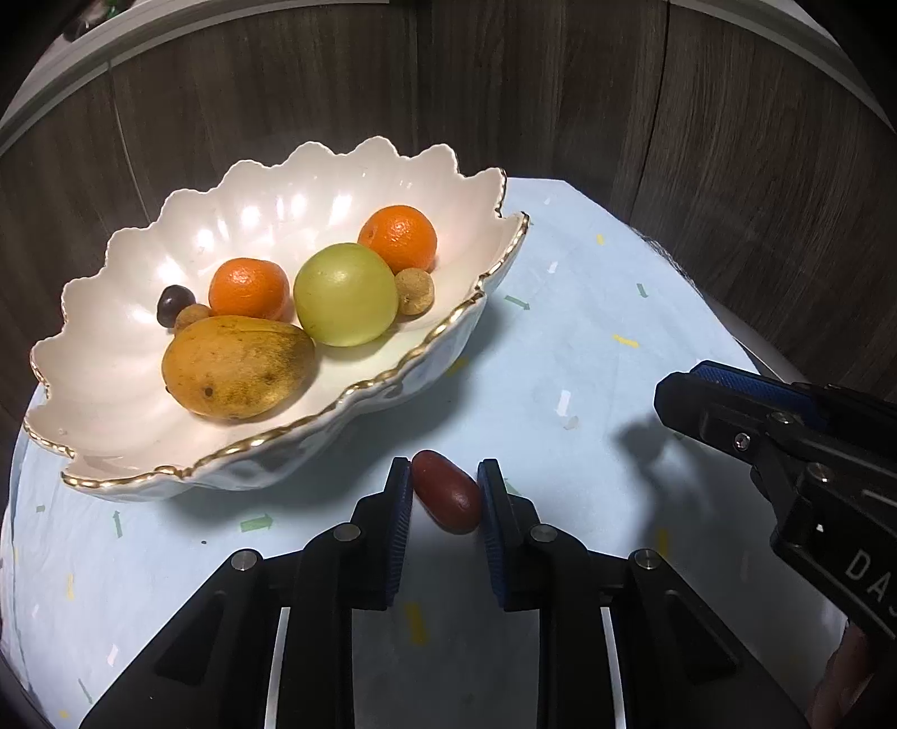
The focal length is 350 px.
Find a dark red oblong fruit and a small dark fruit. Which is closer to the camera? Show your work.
Dark red oblong fruit: pixel (449, 494), depth ~ 11.1 cm
Small dark fruit: pixel (175, 297), depth ~ 16.2 cm
Compare the depths: 11.1 < 16.2
Answer: dark red oblong fruit
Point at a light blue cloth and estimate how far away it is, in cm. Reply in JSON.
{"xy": [549, 391], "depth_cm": 15.3}
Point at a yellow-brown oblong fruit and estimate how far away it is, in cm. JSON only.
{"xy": [225, 365], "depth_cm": 11.6}
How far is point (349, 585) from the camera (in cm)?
6.5
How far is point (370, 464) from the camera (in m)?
0.132
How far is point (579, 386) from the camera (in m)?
0.155
